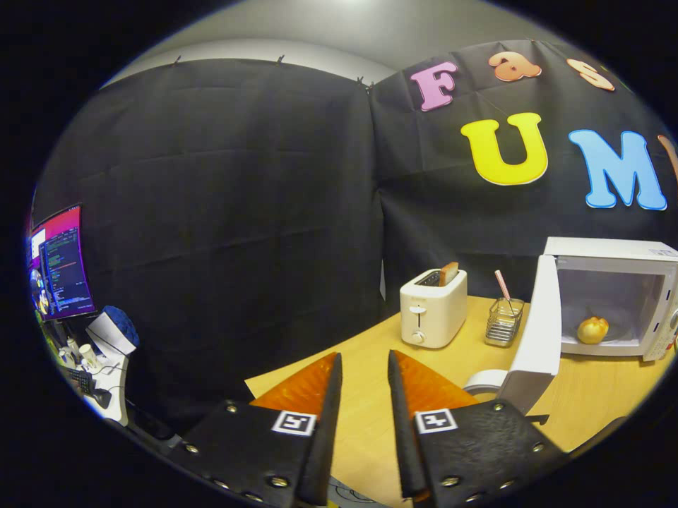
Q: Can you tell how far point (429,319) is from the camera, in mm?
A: 448 mm
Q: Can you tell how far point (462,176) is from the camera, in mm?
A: 726 mm
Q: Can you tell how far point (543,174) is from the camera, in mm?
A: 474 mm
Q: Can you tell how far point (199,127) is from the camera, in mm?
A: 594 mm
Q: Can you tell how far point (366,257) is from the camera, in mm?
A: 995 mm
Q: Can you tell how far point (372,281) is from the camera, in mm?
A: 1021 mm
